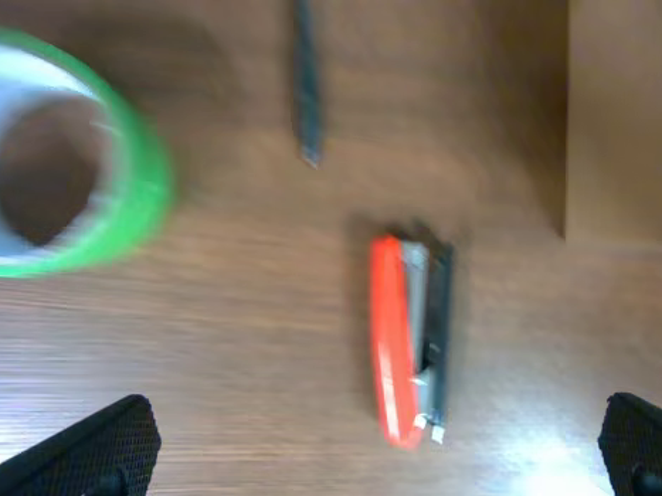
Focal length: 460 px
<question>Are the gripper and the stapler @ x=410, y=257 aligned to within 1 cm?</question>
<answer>No.</answer>
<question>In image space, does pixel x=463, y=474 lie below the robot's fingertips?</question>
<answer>Yes.</answer>
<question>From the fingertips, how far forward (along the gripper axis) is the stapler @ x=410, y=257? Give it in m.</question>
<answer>~0.137 m.</answer>
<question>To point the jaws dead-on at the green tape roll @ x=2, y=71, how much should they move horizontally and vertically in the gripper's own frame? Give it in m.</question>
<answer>Left: 0.151 m, up: 0.059 m.</answer>
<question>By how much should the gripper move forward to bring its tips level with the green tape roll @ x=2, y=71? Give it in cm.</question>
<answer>~12.3 cm.</answer>
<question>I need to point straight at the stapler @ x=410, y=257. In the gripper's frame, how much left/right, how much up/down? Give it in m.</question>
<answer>Right: 0.013 m, down: 0.030 m.</answer>
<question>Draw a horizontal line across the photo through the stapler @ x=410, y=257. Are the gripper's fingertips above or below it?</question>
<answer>Below.</answer>
